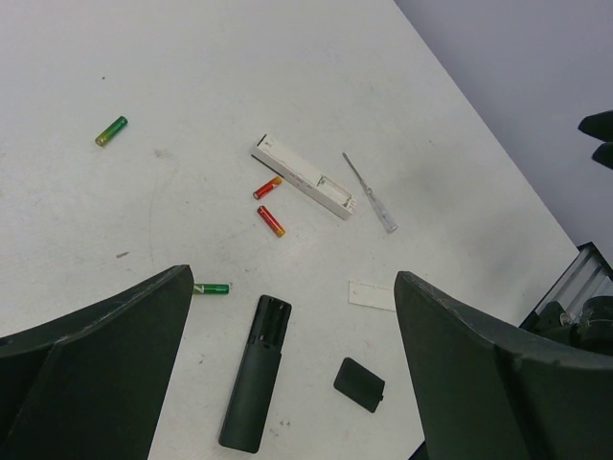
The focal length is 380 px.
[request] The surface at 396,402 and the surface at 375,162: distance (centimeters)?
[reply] 33.7 centimeters or so.
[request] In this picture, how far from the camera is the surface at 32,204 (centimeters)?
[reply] Roughly 35.7 centimeters.
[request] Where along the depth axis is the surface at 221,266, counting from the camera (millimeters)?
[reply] Roughly 411 millimeters from the viewpoint.
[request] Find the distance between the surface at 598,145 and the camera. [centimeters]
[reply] Around 66.2 centimeters.
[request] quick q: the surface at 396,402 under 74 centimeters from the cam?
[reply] yes
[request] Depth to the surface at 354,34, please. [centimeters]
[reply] The camera is 68.5 centimeters from the surface at 354,34.
